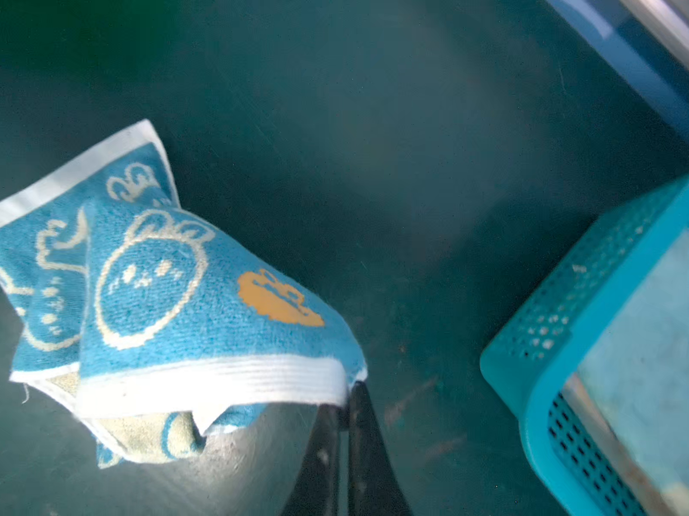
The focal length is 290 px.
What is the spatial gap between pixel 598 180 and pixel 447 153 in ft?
0.510

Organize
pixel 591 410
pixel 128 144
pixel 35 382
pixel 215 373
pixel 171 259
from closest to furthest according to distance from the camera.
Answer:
pixel 215 373 < pixel 171 259 < pixel 35 382 < pixel 128 144 < pixel 591 410

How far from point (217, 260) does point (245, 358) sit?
39 millimetres

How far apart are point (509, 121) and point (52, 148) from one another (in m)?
0.391

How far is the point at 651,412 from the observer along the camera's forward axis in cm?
23.8

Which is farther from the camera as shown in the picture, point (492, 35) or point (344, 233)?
point (492, 35)

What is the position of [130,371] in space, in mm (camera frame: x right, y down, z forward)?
(-64, 31, 85)

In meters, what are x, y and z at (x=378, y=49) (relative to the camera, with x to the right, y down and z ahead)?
(0.031, -0.179, 0.256)

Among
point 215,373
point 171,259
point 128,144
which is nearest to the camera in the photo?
point 215,373

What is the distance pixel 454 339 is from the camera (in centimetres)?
26.3

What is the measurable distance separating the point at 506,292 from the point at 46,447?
0.384m

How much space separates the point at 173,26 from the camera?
22.8 cm

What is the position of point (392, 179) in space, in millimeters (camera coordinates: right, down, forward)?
(43, -66, 256)

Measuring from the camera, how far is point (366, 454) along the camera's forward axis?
0.069m

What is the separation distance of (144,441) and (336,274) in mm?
173

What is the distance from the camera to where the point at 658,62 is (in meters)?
0.272

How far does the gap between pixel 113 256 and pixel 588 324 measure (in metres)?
0.237

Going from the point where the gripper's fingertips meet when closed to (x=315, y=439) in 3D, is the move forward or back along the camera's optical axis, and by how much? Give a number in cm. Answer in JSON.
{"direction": "back", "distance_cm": 2.3}

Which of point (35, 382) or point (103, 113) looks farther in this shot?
point (103, 113)

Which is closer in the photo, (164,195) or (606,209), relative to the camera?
(164,195)

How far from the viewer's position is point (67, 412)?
213 mm

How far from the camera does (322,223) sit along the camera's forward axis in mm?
246

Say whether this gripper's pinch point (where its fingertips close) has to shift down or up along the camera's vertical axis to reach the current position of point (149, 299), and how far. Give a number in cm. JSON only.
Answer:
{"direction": "up", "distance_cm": 3.2}

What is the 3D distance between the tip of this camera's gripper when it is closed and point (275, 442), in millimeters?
176

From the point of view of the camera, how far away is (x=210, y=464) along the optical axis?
0.752ft

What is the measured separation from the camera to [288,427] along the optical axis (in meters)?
0.239

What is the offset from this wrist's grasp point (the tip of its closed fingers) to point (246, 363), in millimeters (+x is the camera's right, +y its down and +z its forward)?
(-23, -17, -14)
